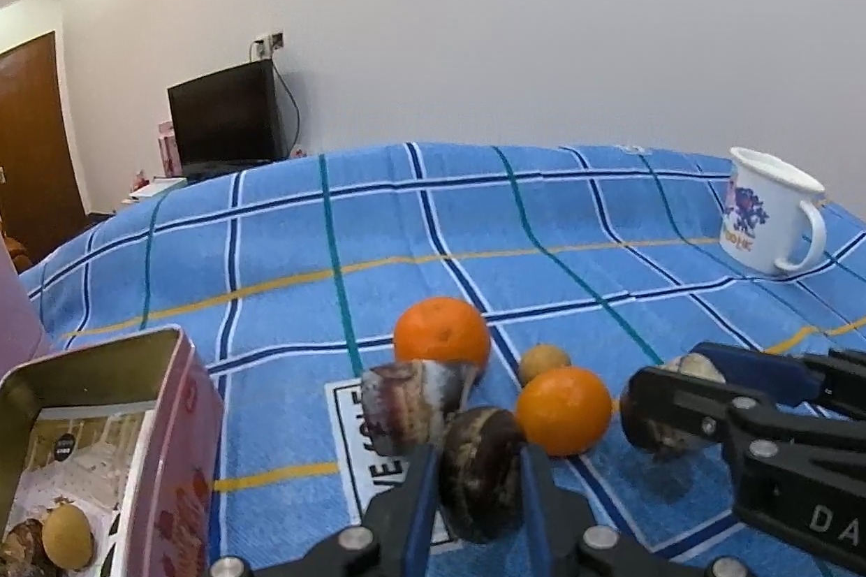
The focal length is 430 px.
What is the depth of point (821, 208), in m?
0.370
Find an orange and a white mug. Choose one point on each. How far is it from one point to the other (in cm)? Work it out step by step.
Orange: pixel (563, 409), depth ≈ 16.4 cm
White mug: pixel (769, 205), depth ≈ 28.9 cm
Difference in the image plane ≈ 26.1 cm
Depth difference = 28.9 - 16.4 = 12.5 cm
Distance = sqrt(difference in the image plane^2 + depth difference^2) = sqrt(26.1^2 + 12.5^2) = 28.9 cm
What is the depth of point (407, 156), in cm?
33.4
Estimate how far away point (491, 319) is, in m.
0.247
